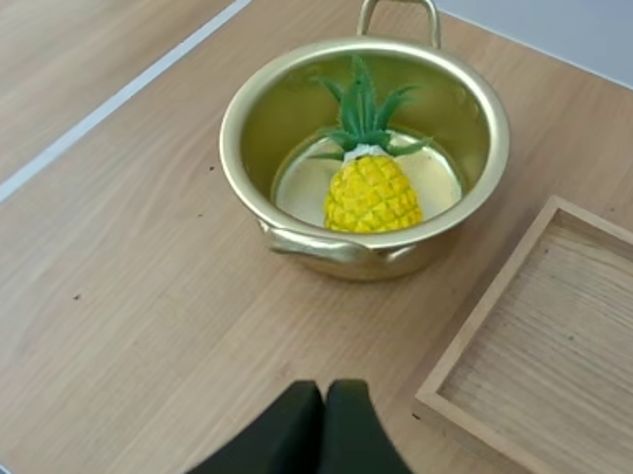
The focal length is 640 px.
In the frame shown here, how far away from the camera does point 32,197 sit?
458mm

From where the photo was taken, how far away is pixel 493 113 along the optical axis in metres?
0.364

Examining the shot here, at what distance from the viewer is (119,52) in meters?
0.536

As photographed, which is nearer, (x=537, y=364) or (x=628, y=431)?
(x=628, y=431)

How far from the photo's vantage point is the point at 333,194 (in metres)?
0.376

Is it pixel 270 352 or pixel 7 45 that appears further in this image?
pixel 7 45

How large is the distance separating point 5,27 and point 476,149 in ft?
1.367

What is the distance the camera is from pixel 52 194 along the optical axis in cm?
45.7

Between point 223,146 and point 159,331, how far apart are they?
11.5cm

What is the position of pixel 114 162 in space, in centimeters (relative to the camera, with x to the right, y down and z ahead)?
(-13.9, -5.2, 46.9)

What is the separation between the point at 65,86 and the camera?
0.518 m

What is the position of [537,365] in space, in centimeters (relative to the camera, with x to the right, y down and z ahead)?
(12.2, 7.1, 34.0)

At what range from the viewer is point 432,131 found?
427 millimetres

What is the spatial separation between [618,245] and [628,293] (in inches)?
1.17

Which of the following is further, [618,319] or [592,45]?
[592,45]

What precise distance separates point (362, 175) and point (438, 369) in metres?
0.118

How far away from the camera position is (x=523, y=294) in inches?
14.41

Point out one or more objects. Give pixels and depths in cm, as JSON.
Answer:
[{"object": "pineapple", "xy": [366, 187], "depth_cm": 36.4}, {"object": "table", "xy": [66, 212], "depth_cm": 44.7}, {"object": "pot", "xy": [245, 154], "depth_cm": 38.1}]
